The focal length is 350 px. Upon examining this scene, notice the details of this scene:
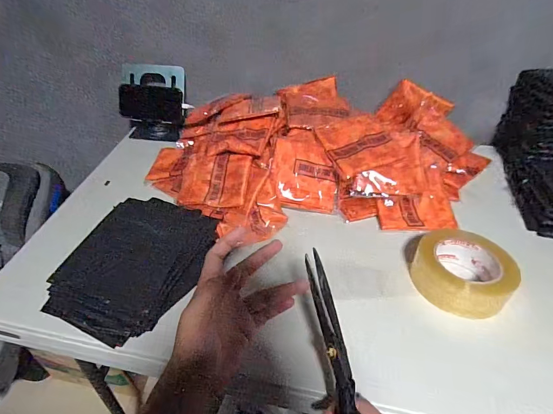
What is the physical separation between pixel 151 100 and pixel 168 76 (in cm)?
6.9

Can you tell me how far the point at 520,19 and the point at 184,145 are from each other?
27.10 inches

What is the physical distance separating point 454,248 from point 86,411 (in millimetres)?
1226

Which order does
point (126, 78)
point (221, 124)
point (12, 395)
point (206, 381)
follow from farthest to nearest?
point (12, 395) > point (126, 78) > point (221, 124) > point (206, 381)

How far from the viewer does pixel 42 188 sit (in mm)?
973

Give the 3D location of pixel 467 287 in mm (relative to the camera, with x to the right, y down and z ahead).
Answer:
(255, 109, 507)

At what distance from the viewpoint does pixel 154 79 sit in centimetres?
77.4

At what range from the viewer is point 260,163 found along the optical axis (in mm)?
661

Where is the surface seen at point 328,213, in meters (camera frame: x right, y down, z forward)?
(0.091, 0.011, 0.643)

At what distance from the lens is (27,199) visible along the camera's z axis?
948 mm

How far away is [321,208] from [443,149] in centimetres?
26.3

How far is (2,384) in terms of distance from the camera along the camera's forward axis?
0.928 metres

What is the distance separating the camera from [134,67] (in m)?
0.756

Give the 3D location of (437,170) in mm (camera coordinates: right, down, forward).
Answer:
(287, -66, 671)

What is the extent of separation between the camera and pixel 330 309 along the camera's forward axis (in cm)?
38.1

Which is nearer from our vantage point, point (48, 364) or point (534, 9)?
point (534, 9)

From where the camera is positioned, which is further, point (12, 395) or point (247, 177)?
point (12, 395)

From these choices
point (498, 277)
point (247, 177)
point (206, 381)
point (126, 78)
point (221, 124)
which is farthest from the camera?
point (126, 78)

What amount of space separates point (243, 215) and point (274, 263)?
100mm

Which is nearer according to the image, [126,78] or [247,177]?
[247,177]

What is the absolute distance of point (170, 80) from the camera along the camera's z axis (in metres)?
0.782

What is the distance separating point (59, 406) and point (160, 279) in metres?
0.951

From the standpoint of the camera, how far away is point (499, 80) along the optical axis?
755 mm
